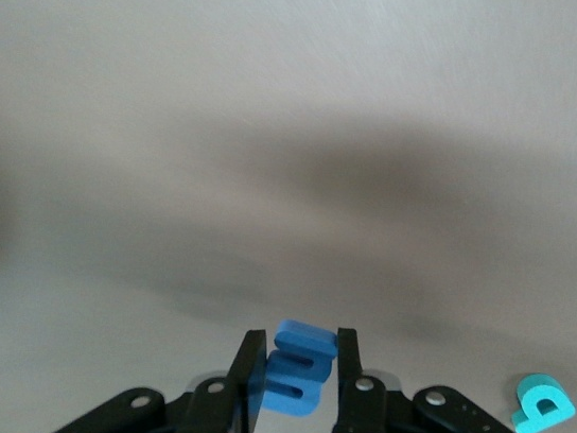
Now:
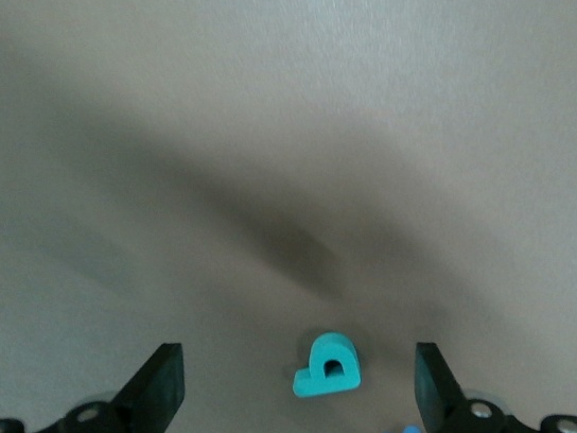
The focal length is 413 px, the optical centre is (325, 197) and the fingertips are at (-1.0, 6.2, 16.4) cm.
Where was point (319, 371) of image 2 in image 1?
[534, 411]
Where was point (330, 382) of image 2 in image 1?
[548, 418]
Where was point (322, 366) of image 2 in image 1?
[536, 407]
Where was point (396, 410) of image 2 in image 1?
out of view
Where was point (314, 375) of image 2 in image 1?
[531, 416]
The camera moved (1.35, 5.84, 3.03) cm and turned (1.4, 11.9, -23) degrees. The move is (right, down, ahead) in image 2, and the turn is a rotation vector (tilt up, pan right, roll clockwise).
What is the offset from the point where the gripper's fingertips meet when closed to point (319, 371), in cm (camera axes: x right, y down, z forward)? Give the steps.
Same point in image 1: (534, 411)
Lens distortion: small
Corrected for the turn = (534, 411) rotated by (-1.4, -11.9, 23) degrees = (345, 457)
Shift in y = 457 − 371 = 86 px
Pixels from centre = 457 − 197 = 260 px
Depth = (focal length × move down − pixels from centre × move ahead) ÷ shift = (413 × 5.84 − 260 × 3.03) ÷ 86 = (2411.92 − 787.8) ÷ 86 = 1624.12 ÷ 86 = 18.9 cm
Right of the camera = (x − centre x) × depth ÷ focal length = (319 − 325) × 18.9 ÷ 413 = -0.3 cm
Down from the camera = (y − centre y) × depth ÷ focal length = (371 − 197) × 18.9 ÷ 413 = 8.0 cm
Offset = (right, down, depth) − fingertips = (-0.3, 8.0, 18.9) − (-1.0, 6.2, 16.4) = (0.7, 1.8, 2.5) cm
Is that point where the fingertips would close? no
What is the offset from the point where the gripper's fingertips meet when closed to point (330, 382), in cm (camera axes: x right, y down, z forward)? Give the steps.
Same point in image 1: (548, 418)
Lens distortion: small
Corrected for the turn = (548, 418) rotated by (-1.4, -11.9, 23) degrees = (354, 467)
Shift in y = 467 − 382 = 85 px
Pixels from centre = 467 − 197 = 270 px
Depth = (focal length × move down − pixels from centre × move ahead) ÷ shift = (413 × 5.84 − 270 × 3.03) ÷ 85 = (2411.92 − 818.1) ÷ 85 = 1593.82 ÷ 85 = 18.8 cm
Right of the camera = (x − centre x) × depth ÷ focal length = (330 − 325) × 18.8 ÷ 413 = 0.2 cm
Down from the camera = (y − centre y) × depth ÷ focal length = (382 − 197) × 18.8 ÷ 413 = 8.4 cm
Offset = (right, down, depth) − fingertips = (0.2, 8.4, 18.8) − (-1.0, 6.2, 16.4) = (1.2, 2.2, 2.4) cm
Is that point where the fingertips would close? no
